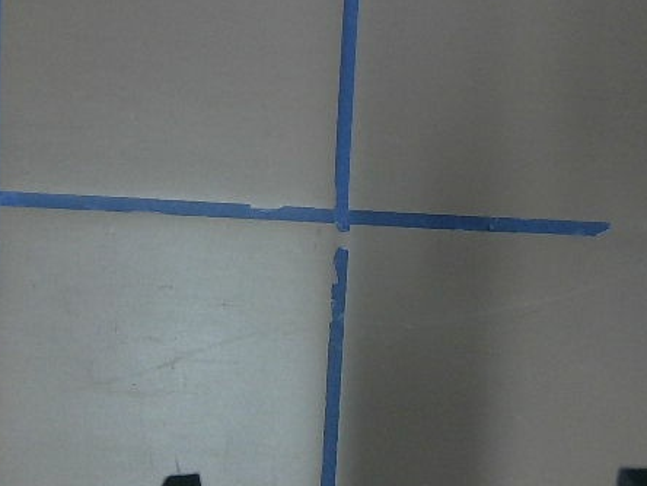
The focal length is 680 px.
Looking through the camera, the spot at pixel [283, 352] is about 47.4 centimetres away.
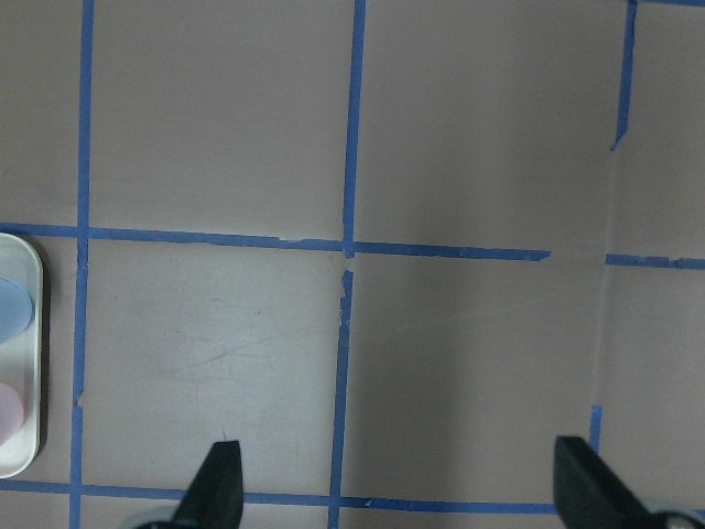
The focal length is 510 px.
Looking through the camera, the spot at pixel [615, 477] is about 12.1 centimetres away.
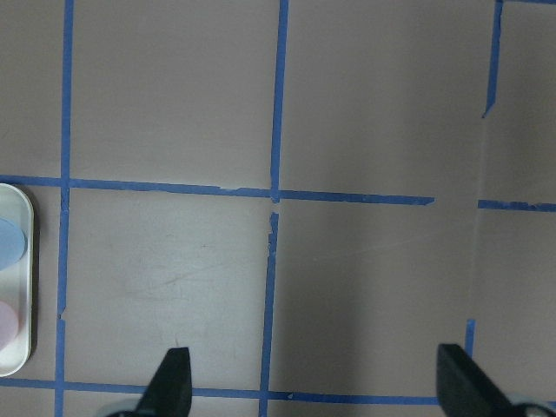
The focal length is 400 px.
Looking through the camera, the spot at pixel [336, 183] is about 46.8 centimetres away.
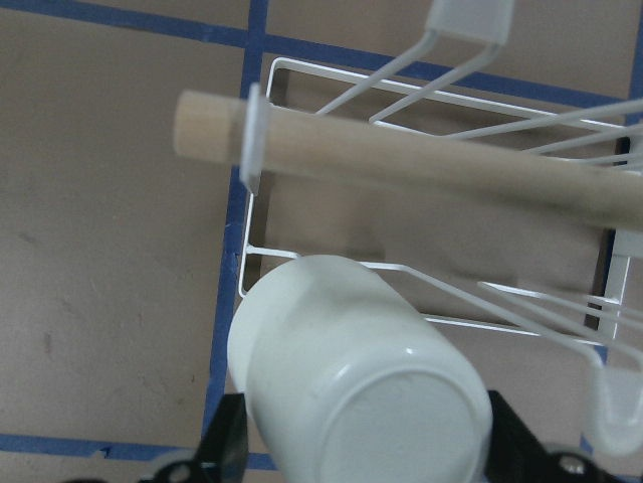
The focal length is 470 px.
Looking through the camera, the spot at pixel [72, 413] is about 26.1 centimetres away.
